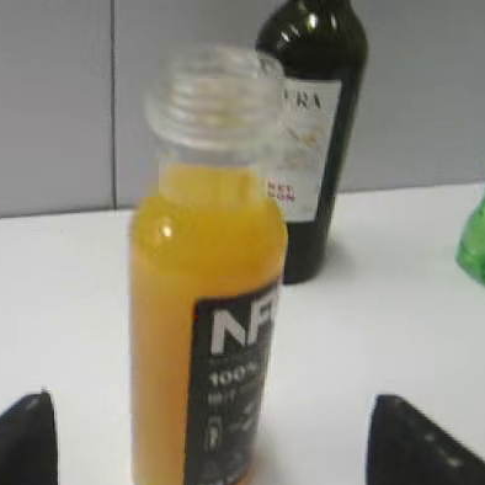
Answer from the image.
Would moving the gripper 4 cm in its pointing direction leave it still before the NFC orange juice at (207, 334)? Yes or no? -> Yes.
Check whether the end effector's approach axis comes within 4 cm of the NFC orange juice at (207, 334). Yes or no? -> Yes.
